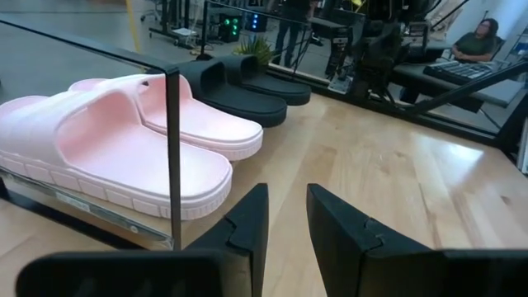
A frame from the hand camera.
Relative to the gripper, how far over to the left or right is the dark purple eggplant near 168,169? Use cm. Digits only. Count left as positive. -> Not in frame.
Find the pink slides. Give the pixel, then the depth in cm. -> 124,141, 25.8 centimeters
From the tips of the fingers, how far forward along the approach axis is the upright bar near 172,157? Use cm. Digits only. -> 6.2
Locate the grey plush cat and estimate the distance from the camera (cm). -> Not in frame.
